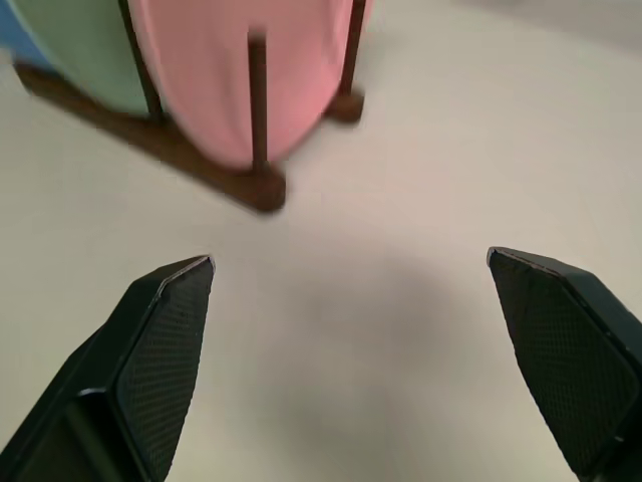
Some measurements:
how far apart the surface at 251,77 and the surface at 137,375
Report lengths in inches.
Roughly 5.9 in in a straight line.
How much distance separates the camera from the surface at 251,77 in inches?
Somewhere near 7.0 in.
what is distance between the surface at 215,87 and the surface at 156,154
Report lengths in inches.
I'd say 2.9 in.
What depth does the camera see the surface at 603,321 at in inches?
Close to 2.5 in.
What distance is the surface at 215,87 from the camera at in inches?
Around 7.3 in.
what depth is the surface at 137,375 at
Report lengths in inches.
The depth is 2.4 in.
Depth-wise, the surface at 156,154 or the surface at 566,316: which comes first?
The surface at 566,316, it seems.
